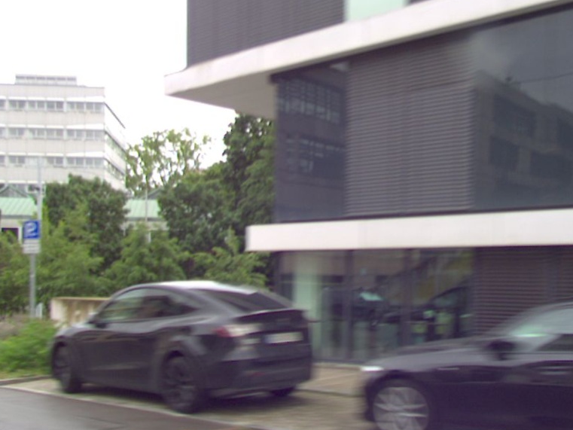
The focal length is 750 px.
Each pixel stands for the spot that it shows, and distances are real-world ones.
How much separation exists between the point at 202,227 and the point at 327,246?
42850 mm

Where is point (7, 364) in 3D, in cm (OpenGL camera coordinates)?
(-494, -260, -1330)

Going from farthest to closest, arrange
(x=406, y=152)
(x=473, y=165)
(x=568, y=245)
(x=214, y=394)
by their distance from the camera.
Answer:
1. (x=406, y=152)
2. (x=473, y=165)
3. (x=568, y=245)
4. (x=214, y=394)

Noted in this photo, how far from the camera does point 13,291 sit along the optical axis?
133 feet

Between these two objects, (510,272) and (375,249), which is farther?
(375,249)

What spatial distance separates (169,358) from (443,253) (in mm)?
7054

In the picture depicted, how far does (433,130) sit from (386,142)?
3.17 ft

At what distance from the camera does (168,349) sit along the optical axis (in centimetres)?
931

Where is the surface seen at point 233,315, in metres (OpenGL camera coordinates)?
(-0.62, -1.17, -8.84)

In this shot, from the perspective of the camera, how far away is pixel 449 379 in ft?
22.1

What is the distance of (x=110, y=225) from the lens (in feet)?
214

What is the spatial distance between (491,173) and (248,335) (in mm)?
5465

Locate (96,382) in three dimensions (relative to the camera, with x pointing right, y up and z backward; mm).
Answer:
(-2718, -2343, -10682)

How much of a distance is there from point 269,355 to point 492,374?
3166 mm

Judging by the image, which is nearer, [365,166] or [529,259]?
[529,259]

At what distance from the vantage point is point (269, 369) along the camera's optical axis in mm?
8829

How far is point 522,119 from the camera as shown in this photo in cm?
1204

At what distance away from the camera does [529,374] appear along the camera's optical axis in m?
6.26

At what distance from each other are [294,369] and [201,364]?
1132mm

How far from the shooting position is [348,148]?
14.4 metres

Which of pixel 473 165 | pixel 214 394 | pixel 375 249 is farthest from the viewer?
pixel 375 249

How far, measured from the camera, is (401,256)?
15.5 metres

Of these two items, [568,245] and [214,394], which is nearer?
[214,394]
